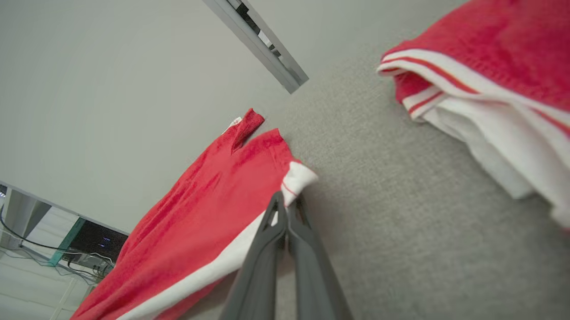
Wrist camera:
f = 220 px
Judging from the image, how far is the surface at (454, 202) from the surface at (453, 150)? Close to 25 mm.
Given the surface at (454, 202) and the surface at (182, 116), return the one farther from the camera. The surface at (182, 116) lies farther out.
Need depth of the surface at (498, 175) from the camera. 75 mm or so.
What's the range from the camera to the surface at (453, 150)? Roughly 94 mm from the viewpoint.
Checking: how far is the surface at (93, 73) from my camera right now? I'd estimate 425 mm.
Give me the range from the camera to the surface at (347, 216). Estimated at 114 mm.
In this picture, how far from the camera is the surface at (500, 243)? It's roughly 68 mm from the lens.
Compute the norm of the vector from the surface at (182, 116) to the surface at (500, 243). About 540 mm, straight-line.
